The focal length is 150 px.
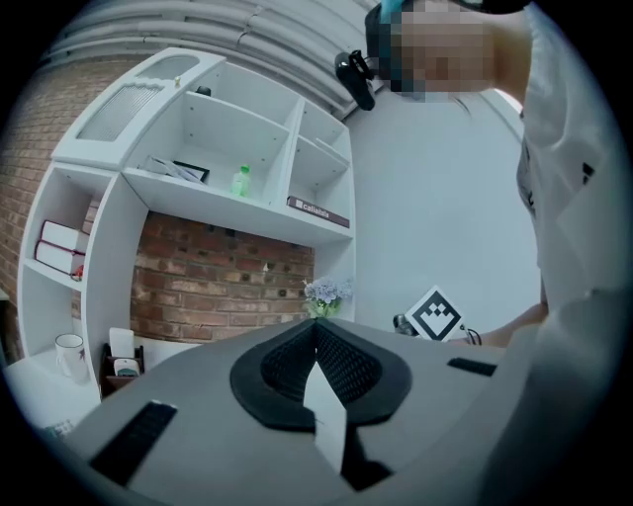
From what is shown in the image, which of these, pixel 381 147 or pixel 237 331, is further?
pixel 381 147

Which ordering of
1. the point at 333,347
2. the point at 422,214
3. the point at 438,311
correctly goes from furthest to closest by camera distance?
the point at 422,214, the point at 438,311, the point at 333,347

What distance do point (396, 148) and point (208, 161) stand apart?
104.8 centimetres

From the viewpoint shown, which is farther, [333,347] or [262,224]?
[262,224]

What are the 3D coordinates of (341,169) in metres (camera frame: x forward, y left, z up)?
(0.614, -0.121, 0.348)

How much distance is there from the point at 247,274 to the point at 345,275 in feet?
1.296

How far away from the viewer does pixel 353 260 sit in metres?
0.520

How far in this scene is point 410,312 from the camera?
0.162 metres

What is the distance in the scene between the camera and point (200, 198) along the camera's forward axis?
0.979 ft

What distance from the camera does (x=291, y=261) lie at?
70.9 cm

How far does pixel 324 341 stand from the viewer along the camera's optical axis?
88mm

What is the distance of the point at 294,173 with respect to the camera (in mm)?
656

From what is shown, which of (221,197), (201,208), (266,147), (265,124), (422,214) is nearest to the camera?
(221,197)

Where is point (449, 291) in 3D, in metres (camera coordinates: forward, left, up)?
(0.485, -0.566, -0.184)

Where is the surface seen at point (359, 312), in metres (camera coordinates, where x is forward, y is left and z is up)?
(0.831, -0.270, -0.394)

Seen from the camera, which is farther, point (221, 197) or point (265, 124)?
point (265, 124)

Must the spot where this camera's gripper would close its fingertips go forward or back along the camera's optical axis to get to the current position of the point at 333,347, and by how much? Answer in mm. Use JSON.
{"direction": "back", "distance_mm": 31}

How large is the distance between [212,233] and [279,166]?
0.369m

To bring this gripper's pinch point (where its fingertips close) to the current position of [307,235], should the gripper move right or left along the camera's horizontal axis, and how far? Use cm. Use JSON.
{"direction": "left", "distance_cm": 3.5}

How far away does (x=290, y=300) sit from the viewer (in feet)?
2.210

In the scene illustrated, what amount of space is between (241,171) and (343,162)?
0.414 m

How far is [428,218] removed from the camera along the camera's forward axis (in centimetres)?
60.8

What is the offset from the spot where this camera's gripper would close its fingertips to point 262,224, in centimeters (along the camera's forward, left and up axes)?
(34.8, 17.4, 12.6)

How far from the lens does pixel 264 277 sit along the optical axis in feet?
2.040

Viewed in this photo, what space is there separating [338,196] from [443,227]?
19.78 inches

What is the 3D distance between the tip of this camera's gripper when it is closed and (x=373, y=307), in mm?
786

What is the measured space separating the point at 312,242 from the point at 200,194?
0.444 m
